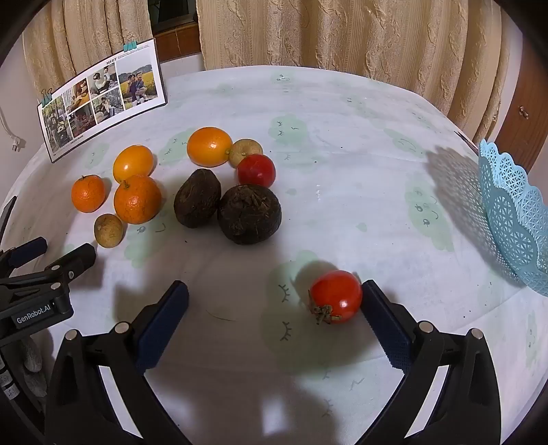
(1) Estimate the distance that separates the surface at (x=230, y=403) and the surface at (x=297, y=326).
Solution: Taking depth into account, the surface at (x=230, y=403) and the surface at (x=297, y=326) are 5.6 cm apart.
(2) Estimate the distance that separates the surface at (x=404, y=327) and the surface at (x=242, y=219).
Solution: Taking depth into account, the surface at (x=404, y=327) and the surface at (x=242, y=219) are 10.0 cm apart.
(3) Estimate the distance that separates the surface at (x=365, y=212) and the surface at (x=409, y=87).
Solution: Taking depth into account, the surface at (x=365, y=212) and the surface at (x=409, y=87) are 75.8 cm apart.
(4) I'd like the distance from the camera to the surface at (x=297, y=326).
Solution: The surface at (x=297, y=326) sits 10.2 cm from the camera.
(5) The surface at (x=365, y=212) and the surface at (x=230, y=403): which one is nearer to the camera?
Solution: Between the surface at (x=365, y=212) and the surface at (x=230, y=403), the one that comes first in depth is the surface at (x=230, y=403).
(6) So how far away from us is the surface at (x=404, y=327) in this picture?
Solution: The distance between the lens and the surface at (x=404, y=327) is 6.3 cm.
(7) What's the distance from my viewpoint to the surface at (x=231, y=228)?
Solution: The distance between the camera and the surface at (x=231, y=228) comes out to 12.2 cm.
